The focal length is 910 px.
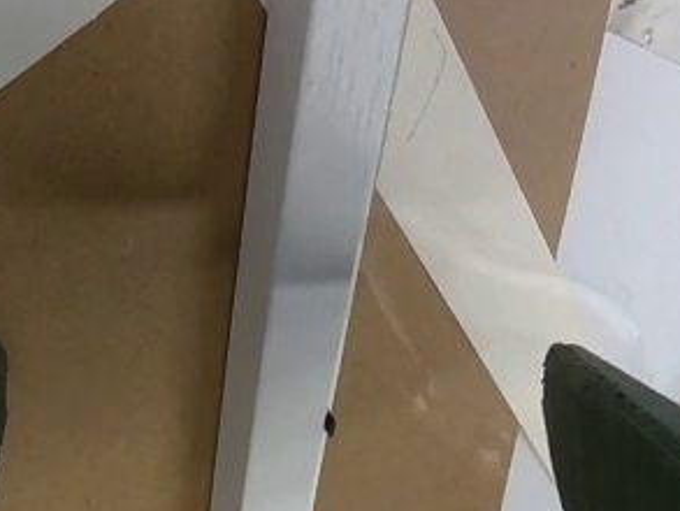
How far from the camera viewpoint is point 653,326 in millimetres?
232

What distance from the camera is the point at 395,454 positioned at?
0.211m

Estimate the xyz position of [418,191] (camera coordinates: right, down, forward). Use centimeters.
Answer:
(1.5, -1.2, 17.3)

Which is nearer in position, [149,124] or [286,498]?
[149,124]

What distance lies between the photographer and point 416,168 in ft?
0.558

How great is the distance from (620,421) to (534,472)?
13.5 centimetres

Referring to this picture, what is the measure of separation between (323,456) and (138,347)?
0.182 ft

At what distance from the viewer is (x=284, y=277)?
15.5cm

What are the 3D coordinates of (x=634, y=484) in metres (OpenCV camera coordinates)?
(0.035, 0.027, 0.108)

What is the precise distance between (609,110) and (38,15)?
115 mm

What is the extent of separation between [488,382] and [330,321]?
0.062 meters

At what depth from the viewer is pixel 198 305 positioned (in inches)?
6.50

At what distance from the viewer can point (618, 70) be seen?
0.182 metres

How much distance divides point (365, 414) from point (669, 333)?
0.089 m

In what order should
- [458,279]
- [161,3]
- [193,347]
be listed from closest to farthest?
[161,3]
[193,347]
[458,279]

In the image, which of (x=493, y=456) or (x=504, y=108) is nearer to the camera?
(x=504, y=108)

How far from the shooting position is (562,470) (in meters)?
0.139

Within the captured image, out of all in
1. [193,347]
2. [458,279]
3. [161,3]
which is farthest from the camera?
[458,279]

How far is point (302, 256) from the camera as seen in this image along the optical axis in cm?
15.4

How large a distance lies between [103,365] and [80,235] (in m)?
0.028

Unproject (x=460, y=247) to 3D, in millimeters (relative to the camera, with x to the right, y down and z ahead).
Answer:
(24, -2, 186)

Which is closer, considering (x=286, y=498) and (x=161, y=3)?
(x=161, y=3)

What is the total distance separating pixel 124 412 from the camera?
17.0cm
